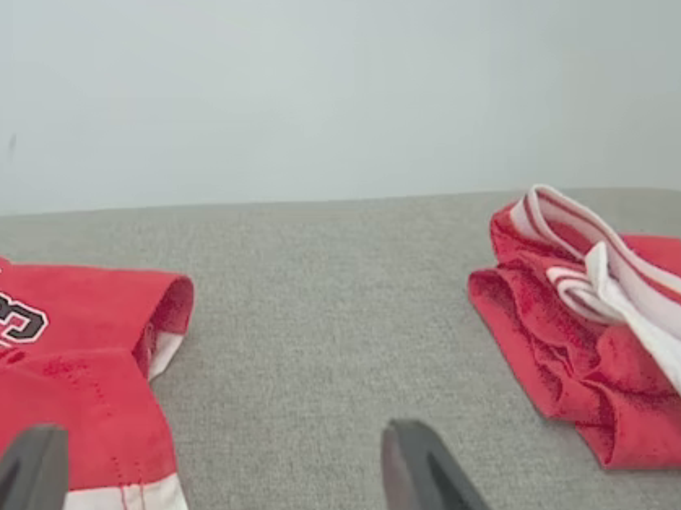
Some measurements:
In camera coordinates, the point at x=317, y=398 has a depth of 0.272 meters.
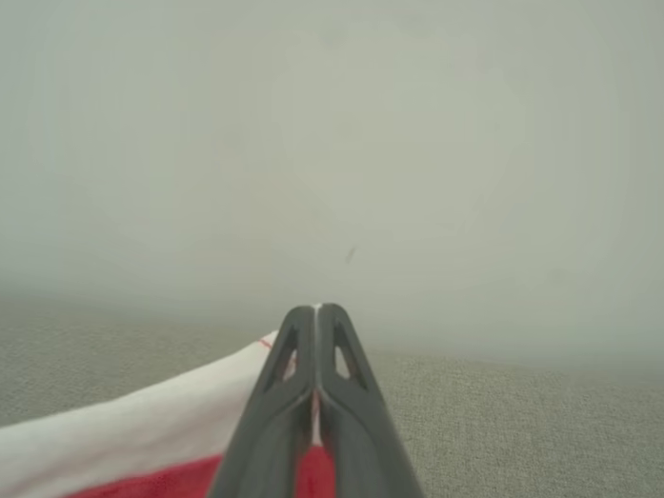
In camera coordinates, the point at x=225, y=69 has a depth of 0.407 meters.
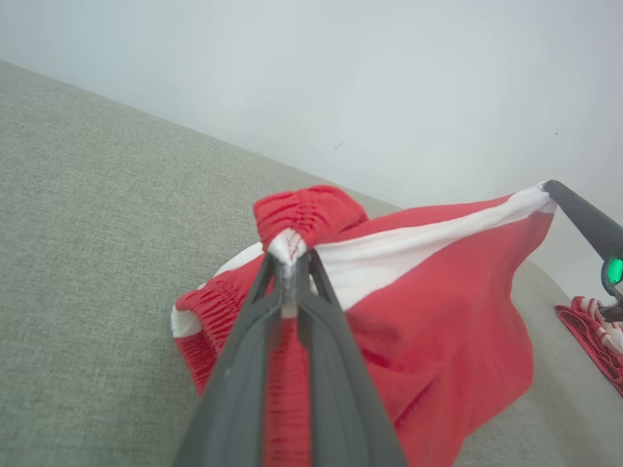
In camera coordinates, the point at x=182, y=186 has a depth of 0.238 meters.
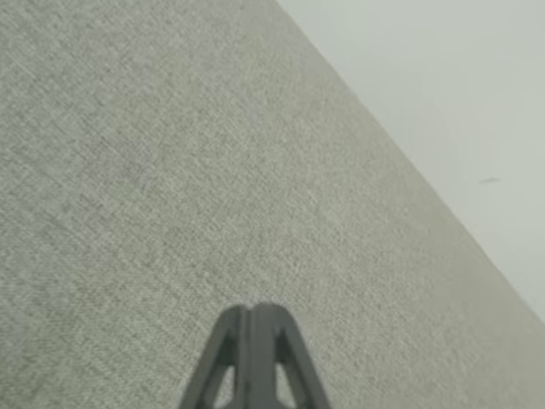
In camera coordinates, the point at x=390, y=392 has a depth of 0.252 meters.
